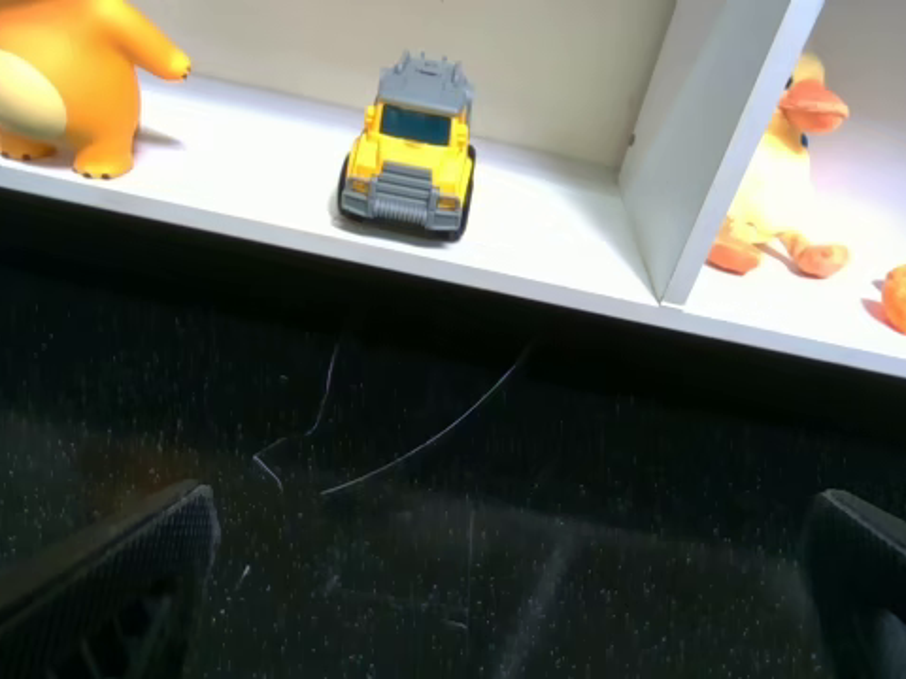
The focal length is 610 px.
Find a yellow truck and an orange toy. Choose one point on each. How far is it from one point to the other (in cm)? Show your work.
Yellow truck: pixel (412, 159), depth ≈ 27.5 cm
Orange toy: pixel (55, 49), depth ≈ 25.0 cm
Offset in the image plane ≈ 15.0 cm
Depth offset = 27.5 - 25.0 = 2.5 cm
Straight-line distance = √(offset in the image plane² + depth offset²) = √(15.0² + 2.5²) = 15.2 cm
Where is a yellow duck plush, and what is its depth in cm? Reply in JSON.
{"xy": [769, 217], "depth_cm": 35.2}
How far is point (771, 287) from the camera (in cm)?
33.6
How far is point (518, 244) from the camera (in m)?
0.322
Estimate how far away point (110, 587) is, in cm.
7.4
